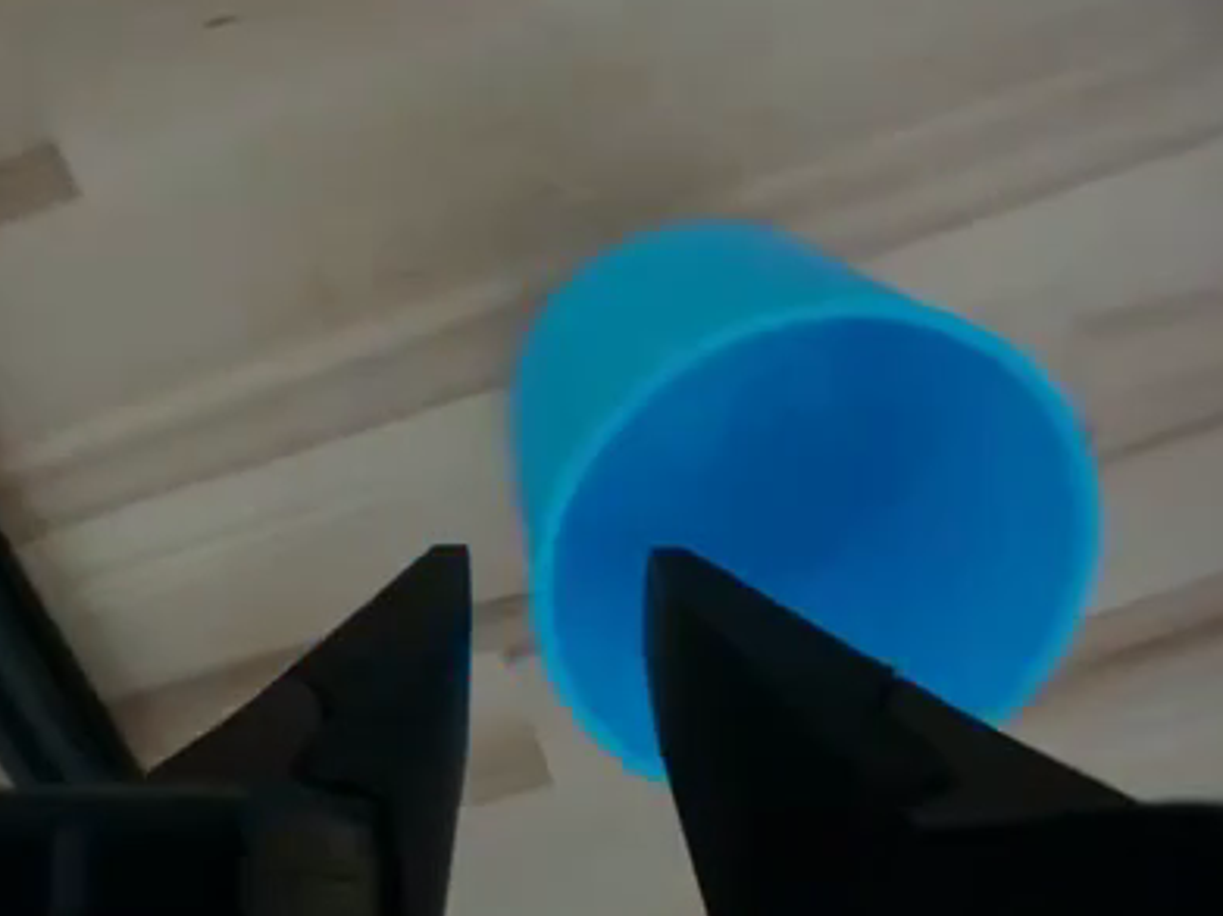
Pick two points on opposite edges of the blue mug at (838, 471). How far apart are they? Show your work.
Physical size ≈ 8.0 cm
Edges: (526, 524), (1084, 431)
Size in pixels = √((1084 − 526)² + (524 − 431)²) = 566 px
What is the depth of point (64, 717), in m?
0.251
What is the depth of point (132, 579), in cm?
25.0
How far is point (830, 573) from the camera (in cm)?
21.4
